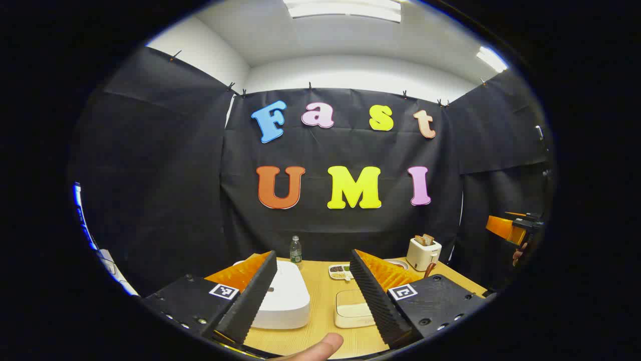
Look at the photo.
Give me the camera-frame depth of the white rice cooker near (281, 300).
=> It's 27 centimetres away.
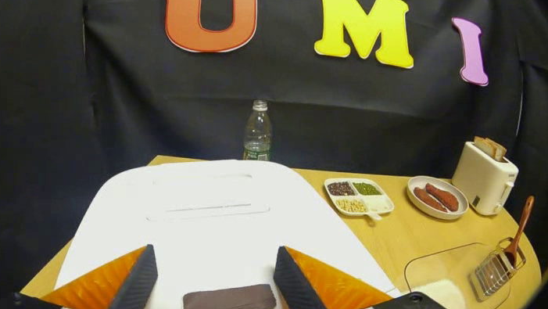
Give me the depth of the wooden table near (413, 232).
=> It's 42 centimetres away.
